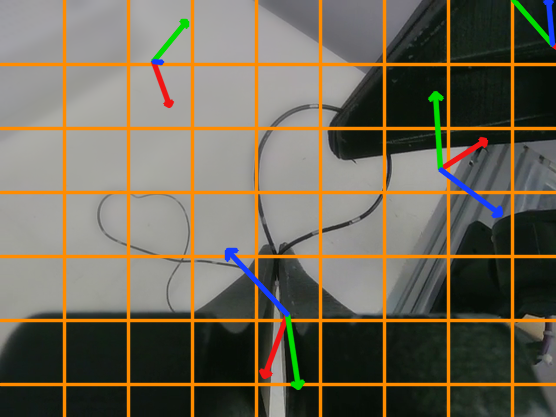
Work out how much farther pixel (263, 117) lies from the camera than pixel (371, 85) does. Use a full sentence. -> From the viewpoint, pixel (263, 117) is farther than pixel (371, 85) by approximately 0.380 metres.
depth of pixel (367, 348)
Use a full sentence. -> Looking through the camera, pixel (367, 348) is about 0.030 metres away.
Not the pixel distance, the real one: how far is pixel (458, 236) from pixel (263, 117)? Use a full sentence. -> The estimated distance from pixel (263, 117) to pixel (458, 236) is 0.314 metres.
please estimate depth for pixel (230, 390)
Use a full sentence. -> The distance from the camera to pixel (230, 390) is 0.051 metres.
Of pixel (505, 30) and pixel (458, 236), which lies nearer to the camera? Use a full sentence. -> In this photo, of pixel (505, 30) and pixel (458, 236), the one closer to the camera is pixel (505, 30).
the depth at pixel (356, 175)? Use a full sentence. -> Pixel (356, 175) appears at a camera distance of 0.458 metres.
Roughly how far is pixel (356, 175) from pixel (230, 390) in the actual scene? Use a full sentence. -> The estimated distance from pixel (230, 390) to pixel (356, 175) is 0.435 metres.
